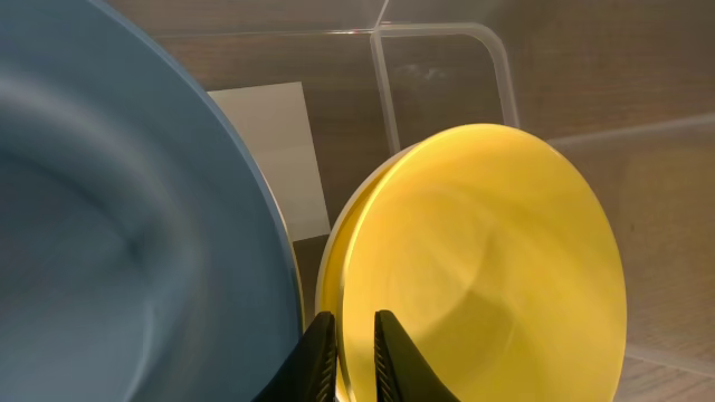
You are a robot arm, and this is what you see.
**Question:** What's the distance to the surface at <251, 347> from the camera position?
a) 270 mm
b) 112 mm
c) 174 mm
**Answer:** b

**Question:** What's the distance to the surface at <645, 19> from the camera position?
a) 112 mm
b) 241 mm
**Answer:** b

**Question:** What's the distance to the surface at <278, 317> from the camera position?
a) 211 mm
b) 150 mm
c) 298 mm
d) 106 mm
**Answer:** d

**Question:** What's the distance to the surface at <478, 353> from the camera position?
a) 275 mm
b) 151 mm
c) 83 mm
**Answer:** b

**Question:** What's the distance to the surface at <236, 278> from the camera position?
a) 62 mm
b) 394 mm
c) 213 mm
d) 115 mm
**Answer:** d

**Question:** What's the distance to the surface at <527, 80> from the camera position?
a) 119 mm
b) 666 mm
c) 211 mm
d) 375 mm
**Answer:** c

